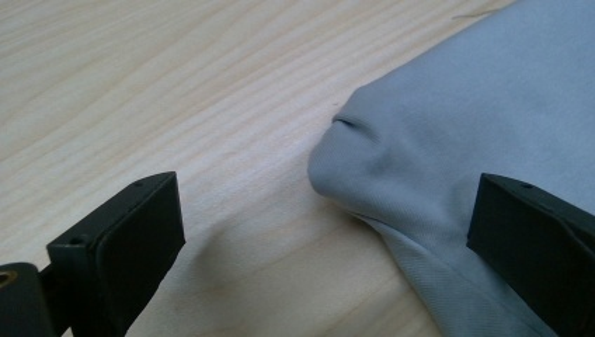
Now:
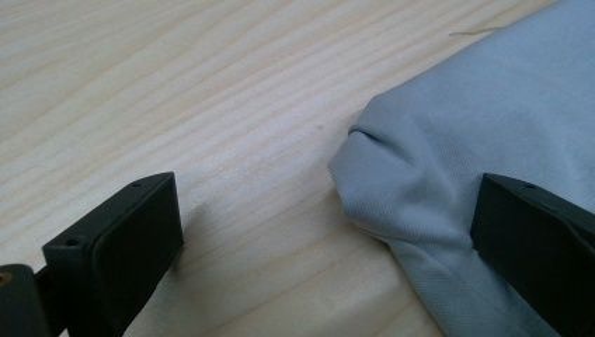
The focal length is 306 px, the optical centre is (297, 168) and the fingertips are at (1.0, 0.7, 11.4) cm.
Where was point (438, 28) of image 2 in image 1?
[442, 13]
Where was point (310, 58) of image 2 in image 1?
[322, 46]
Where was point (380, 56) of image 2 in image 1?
[389, 40]
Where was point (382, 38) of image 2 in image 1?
[390, 24]
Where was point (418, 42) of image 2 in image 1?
[424, 26]
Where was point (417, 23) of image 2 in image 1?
[422, 9]
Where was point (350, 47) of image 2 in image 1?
[359, 33]
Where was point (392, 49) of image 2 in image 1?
[399, 33]
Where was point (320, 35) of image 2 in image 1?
[331, 25]
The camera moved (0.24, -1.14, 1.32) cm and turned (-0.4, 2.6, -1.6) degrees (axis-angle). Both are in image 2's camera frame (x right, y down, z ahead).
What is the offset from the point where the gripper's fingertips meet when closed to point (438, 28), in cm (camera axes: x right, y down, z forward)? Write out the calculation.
Same point in image 1: (442, 13)
Lens distortion: small
Without the rotation = (442, 13) rotated by (0.4, -2.6, 1.6) degrees = (430, 17)
Disparity in y = 17 - 28 = -11 px
Pixels from centre = 17 - 168 = -151 px
Depth = (focal length * move down - pixels from centre * move ahead) / disparity = (306 * (-1.14) - (-151) * 1.32) / (-11) = (-348.84 - (-199.32)) / (-11) = -149.52 / (-11) = 13.6 cm
Right of the camera = (x - centre x) * depth / focal length = (438 - 297) * 13.6 / 306 = 6.3 cm
Down from the camera = (y - centre y) * depth / focal length = (28 - 168) * 13.6 / 306 = -6.2 cm
From the fingertips = (right, down, depth) - fingertips = (6.3, -6.2, 13.6) - (1.0, 0.7, 11.4) = (5.3, -6.9, 2.2) cm
Is that point where the fingertips would close? no
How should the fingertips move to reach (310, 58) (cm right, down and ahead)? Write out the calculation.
Same point in image 1: (322, 46)
Lens distortion: small
Without the rotation = (322, 46) rotated by (0.4, -2.6, 1.6) degrees = (312, 44)
Disparity in y = 44 - 58 = -14 px
Pixels from centre = 44 - 168 = -124 px
Depth = (focal length * move down - pixels from centre * move ahead) / disparity = (306 * (-1.14) - (-124) * 1.32) / (-14) = (-348.84 - (-163.68)) / (-14) = -185.16 / (-14) = 13.2 cm
Right of the camera = (x - centre x) * depth / focal length = (310 - 297) * 13.2 / 306 = 0.6 cm
Down from the camera = (y - centre y) * depth / focal length = (58 - 168) * 13.2 / 306 = -4.7 cm
From the fingertips = (right, down, depth) - fingertips = (0.6, -4.7, 13.2) - (1.0, 0.7, 11.4) = (-0.4, -5.4, 1.8) cm
Is that point where the fingertips would close? no
